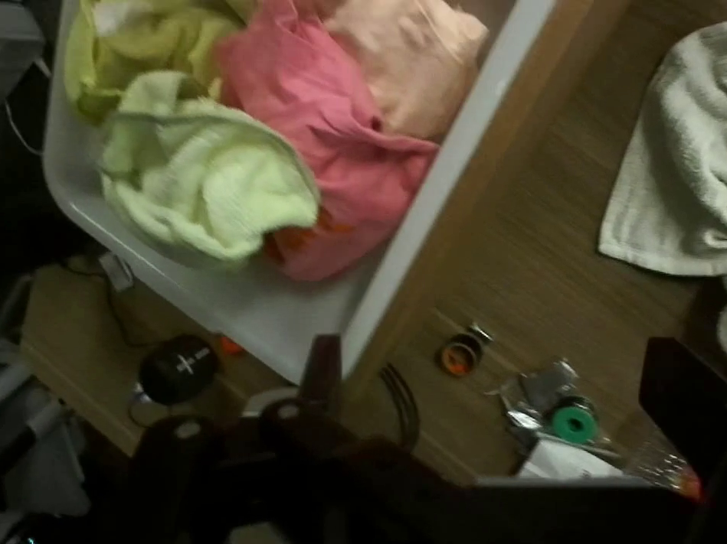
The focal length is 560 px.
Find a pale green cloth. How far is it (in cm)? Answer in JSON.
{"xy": [210, 184], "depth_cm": 27.9}
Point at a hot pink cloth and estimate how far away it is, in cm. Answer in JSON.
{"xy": [291, 75], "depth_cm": 30.0}
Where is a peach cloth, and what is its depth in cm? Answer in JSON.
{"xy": [414, 39], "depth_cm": 31.8}
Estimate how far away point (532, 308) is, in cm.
67.9
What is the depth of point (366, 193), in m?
0.33
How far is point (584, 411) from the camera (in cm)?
67.1
